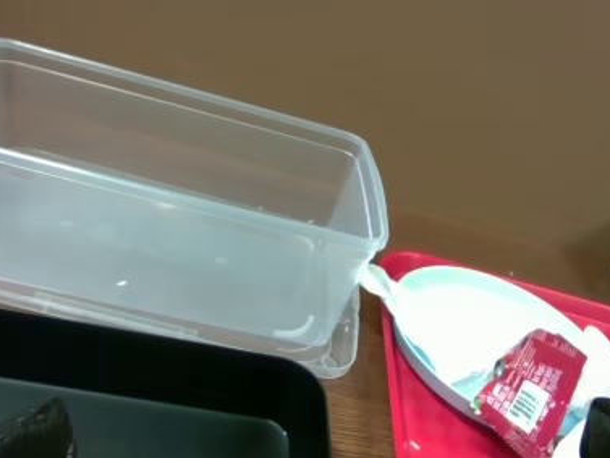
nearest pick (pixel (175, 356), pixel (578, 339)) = pixel (175, 356)
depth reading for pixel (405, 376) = 36.6 centimeters
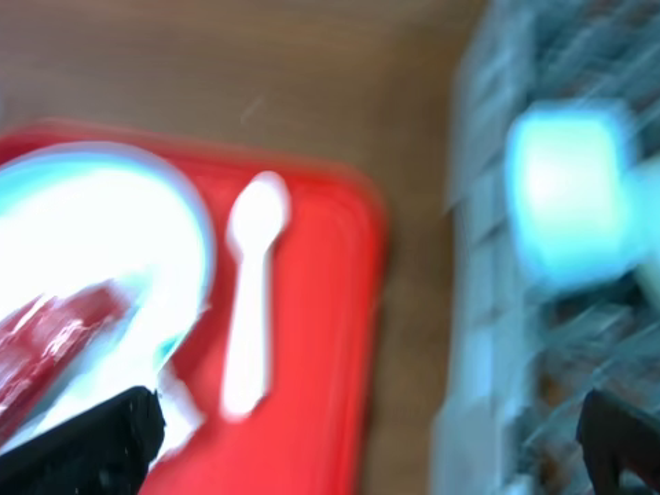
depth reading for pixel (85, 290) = 27.7 centimeters
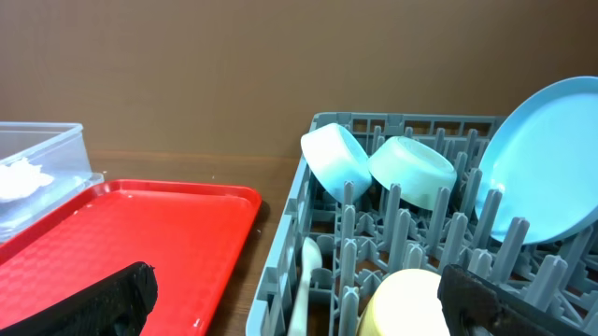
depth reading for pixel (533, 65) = 51.2 centimeters
